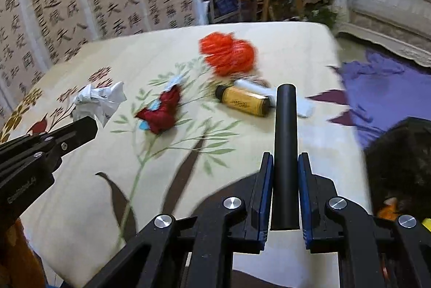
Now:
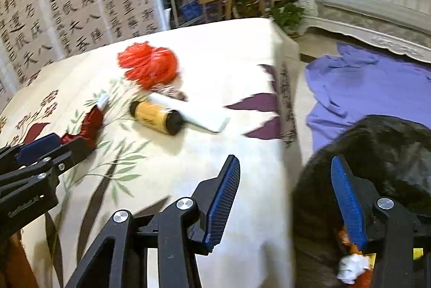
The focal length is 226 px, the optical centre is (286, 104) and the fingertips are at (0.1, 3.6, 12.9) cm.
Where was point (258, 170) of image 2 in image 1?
[345, 149]
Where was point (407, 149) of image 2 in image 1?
out of view
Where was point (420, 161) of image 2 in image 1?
out of view
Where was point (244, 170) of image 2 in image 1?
[333, 148]
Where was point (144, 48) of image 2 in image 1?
[227, 39]
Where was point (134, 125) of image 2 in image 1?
[218, 106]
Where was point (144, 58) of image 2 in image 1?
[226, 47]
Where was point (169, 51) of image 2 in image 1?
[249, 44]
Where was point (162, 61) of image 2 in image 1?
[245, 52]
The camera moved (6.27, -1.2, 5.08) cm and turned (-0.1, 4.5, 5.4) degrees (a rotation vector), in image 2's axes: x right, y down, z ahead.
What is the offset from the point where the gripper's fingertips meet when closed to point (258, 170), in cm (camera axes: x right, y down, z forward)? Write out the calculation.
In image 1: (345, 149)
Lens distortion: small
With the camera's turn undone = (345, 149) rotated by (0.1, -4.5, -5.4) degrees = (330, 143)
Disparity in x = 330 - 258 = 72 px
Pixels from centre = 330 - 286 = 44 px
Depth = (focal length · move right - pixels from centre · move ahead) / disparity = (226 · 6.27 - 44 · 5.08) / 72 = (1417.02 - 223.52) / 72 = 1193.5 / 72 = 16.6 cm
Right of the camera = (x - centre x) · depth / focal length = (258 - 286) · 16.6 / 226 = -2.1 cm
Down from the camera = (y - centre y) · depth / focal length = (170 - 104) · 16.6 / 226 = 4.8 cm
From the fingertips = (right, down, depth) - fingertips = (-2.1, 4.8, 16.6) - (0.1, 3.6, 12.9) = (-2.2, 1.2, 3.7) cm
Would the fingertips close on that exact spot? no
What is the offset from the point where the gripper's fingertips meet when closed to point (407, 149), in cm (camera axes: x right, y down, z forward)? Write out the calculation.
In image 1: out of view, so can't triangulate
Estimated depth ≈ 27.3 cm
Right of the camera ≈ 16.5 cm
Down from the camera ≈ 6.1 cm
From the fingertips = (right, down, depth) - fingertips = (16.5, 6.1, 27.3) - (0.1, 3.6, 12.9) = (16.4, 2.5, 14.4) cm
Would the fingertips close on that exact spot? no
